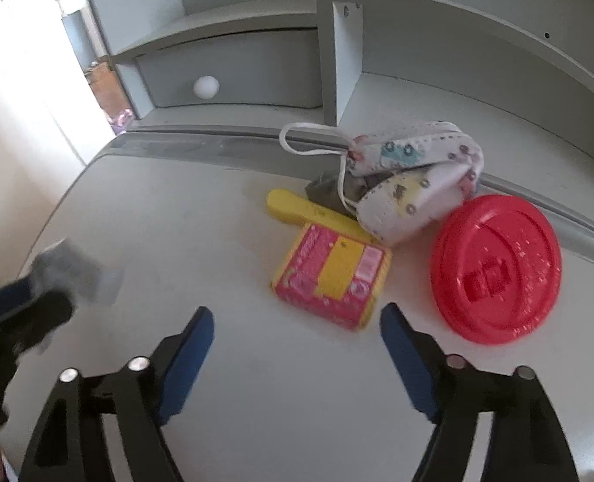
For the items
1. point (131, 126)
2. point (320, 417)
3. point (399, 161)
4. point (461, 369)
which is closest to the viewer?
point (461, 369)

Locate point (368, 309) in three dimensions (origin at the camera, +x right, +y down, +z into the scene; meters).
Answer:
(0.033, 0.032, 0.116)

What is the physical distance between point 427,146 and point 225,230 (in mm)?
129

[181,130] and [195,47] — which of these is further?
[181,130]

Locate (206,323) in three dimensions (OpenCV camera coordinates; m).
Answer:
(-0.038, 0.035, 0.104)

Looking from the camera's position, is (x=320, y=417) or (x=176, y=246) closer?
(x=320, y=417)

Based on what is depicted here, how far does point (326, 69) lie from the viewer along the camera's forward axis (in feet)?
0.563

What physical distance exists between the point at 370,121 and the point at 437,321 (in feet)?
0.581

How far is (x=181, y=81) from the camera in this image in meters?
0.235

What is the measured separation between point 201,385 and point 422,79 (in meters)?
0.370

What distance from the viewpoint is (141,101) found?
26.6 centimetres

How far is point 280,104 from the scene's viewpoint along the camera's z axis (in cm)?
23.7

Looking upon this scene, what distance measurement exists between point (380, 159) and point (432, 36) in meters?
0.235

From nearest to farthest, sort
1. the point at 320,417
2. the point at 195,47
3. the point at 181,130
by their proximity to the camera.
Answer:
the point at 320,417 < the point at 195,47 < the point at 181,130

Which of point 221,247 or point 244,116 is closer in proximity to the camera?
point 221,247

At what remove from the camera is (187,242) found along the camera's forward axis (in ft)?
0.543

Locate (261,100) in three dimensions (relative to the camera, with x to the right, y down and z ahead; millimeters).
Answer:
(-36, -140, 236)

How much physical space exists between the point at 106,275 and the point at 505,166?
1.123 ft

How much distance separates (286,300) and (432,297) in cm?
7.9

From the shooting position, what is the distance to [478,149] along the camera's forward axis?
106 mm

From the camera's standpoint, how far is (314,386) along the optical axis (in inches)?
4.46

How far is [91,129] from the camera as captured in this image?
90.5 cm

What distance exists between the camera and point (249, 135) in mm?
221
